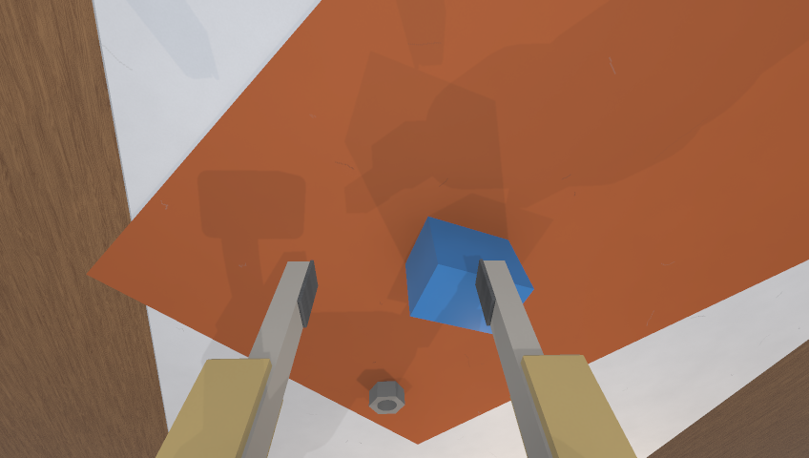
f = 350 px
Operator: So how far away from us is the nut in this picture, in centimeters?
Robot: 28.0 cm.
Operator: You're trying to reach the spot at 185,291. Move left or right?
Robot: Left.
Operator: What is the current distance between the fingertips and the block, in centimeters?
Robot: 2.9 cm.
